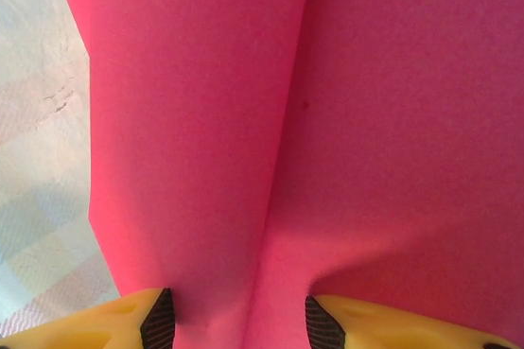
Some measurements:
vertical error from the gripper axis to the paper at (394,108), wrist view ... up 5.5 cm
camera depth of the paper at (394,108) ... 5.8 cm
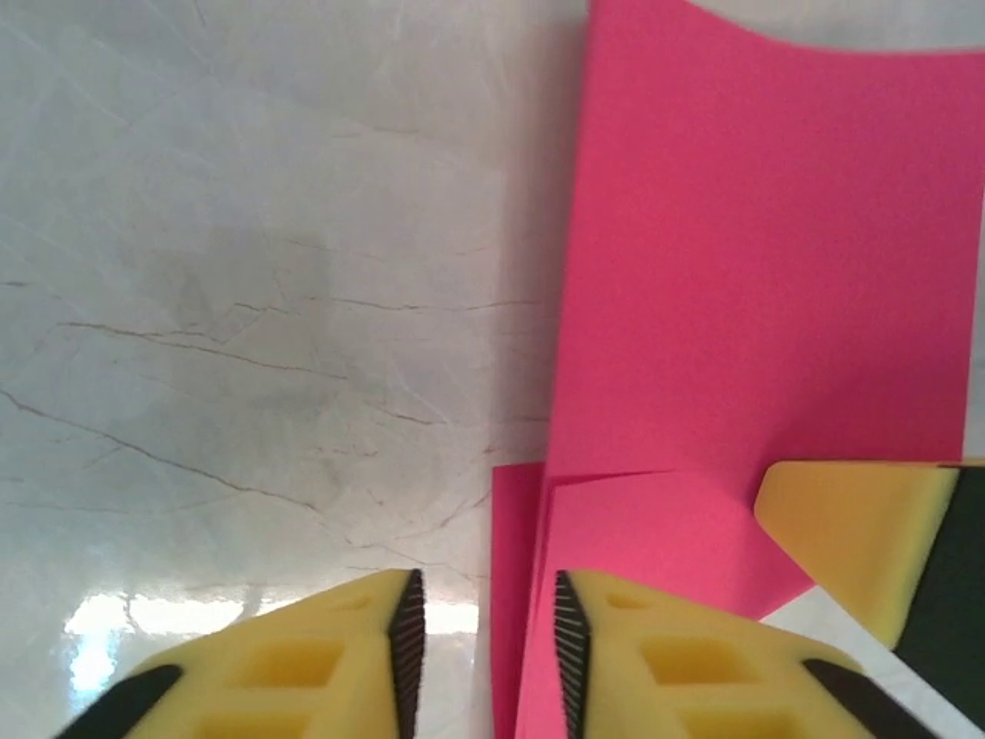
vertical error from the gripper axis to the paper at (770,307), wrist view ... up 2.1 cm
camera depth of the paper at (770,307) ... 14.9 cm
